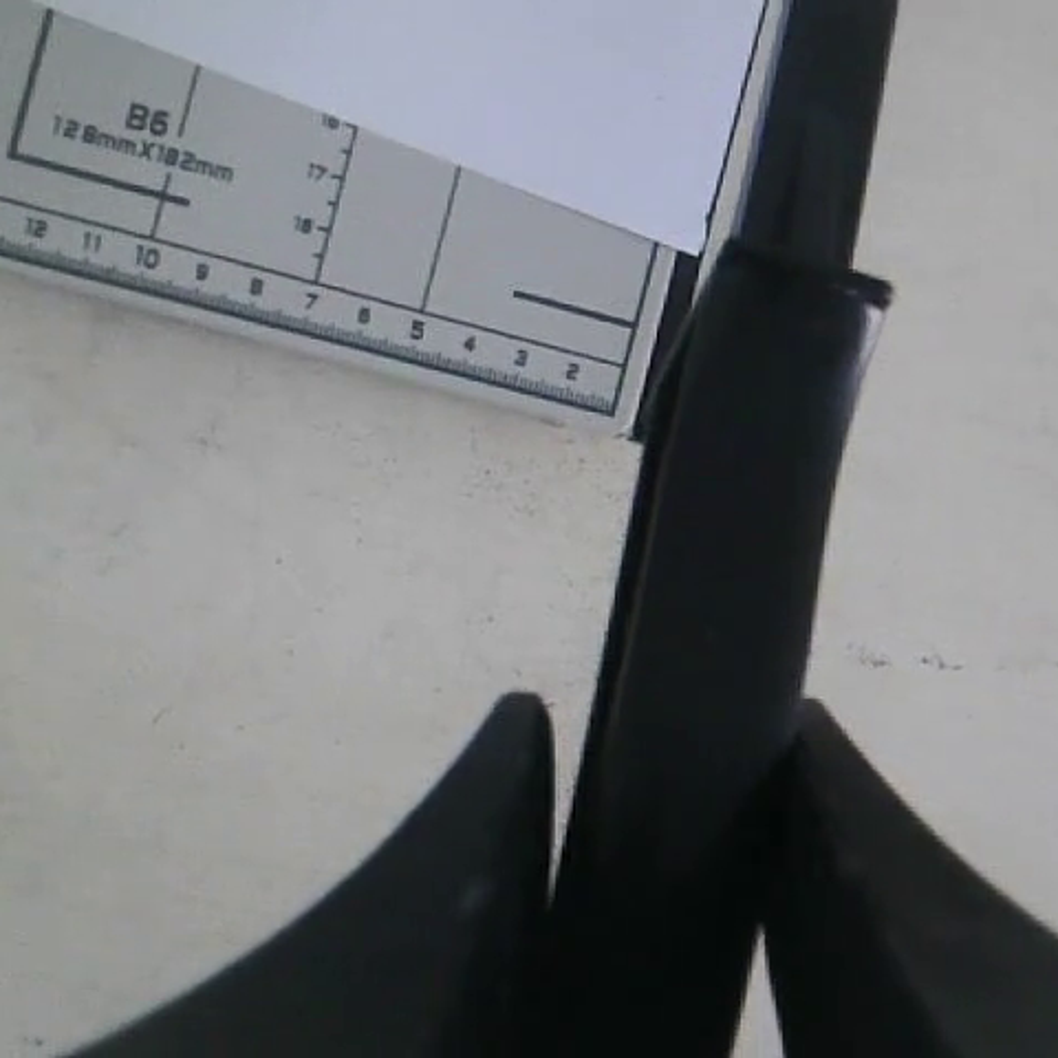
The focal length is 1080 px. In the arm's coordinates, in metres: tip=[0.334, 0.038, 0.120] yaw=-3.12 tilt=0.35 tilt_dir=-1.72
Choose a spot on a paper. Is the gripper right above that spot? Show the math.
Paper: pixel (598, 104)
Where the gripper would land: (655, 770)
Offset right in the image ≈ -0.006 m
Offset up in the image ≈ 0.103 m
Image right, in the arm's axes = (cos(yaw), sin(yaw)) = (cos(-3.12), sin(-3.12)) = (-1.000, -0.022)
Image up, in the arm's axes = (-sin(yaw), cos(yaw)) = (0.022, -1.000)
Move = offset right × image right + offset up × image up = -0.006 × (-1.000, -0.022) + 0.103 × (0.022, -1.000) = (0.008, -0.103) m
Target = tip + move = (0.334, 0.038) + (0.008, -0.103) = (0.342, -0.065) m
Length of the move = √(0.008² + (-0.103)²) = 0.103 m
Lined up (within 0.02 m)? 0.103 ≥ 0.02, so no
